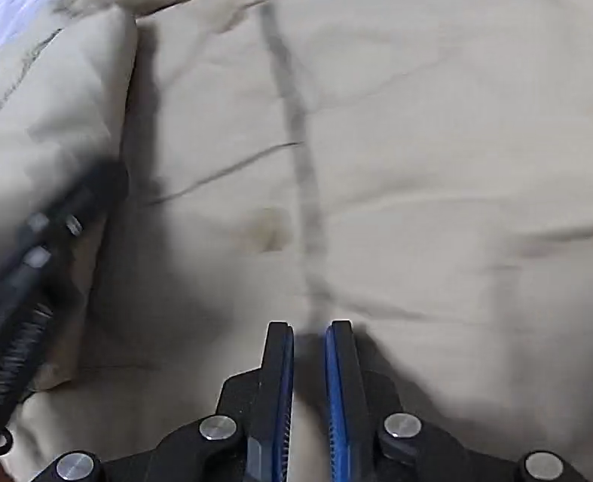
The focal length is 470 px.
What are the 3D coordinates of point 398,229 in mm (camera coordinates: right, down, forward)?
(26, -3, 118)

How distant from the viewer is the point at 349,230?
0.409ft

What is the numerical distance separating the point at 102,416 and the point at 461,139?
152 millimetres

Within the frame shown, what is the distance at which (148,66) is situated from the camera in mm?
175

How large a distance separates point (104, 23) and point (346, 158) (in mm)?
121

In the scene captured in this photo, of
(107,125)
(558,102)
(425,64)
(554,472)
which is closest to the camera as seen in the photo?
(554,472)

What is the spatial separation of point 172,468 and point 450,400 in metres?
0.066

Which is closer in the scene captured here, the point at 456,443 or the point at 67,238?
the point at 456,443

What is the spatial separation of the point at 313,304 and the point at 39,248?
0.081 m

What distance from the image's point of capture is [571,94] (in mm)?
104

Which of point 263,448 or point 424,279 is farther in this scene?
point 424,279

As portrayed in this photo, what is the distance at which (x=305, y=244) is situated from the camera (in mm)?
129

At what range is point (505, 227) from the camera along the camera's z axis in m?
0.103

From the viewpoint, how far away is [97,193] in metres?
0.143

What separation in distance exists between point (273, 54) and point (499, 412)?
129mm

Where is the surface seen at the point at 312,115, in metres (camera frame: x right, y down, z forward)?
(0.005, -0.039, 0.139)

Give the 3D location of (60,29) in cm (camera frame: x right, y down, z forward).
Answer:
(-11.1, -9.7, 17.9)

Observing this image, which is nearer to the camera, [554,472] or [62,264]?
[554,472]

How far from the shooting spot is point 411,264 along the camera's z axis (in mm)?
114

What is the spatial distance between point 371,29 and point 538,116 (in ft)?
0.196

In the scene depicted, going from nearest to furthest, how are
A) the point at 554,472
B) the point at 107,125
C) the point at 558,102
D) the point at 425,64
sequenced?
the point at 554,472 < the point at 558,102 < the point at 425,64 < the point at 107,125

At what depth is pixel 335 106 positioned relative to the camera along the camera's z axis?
5.36 inches

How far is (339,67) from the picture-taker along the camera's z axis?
138mm
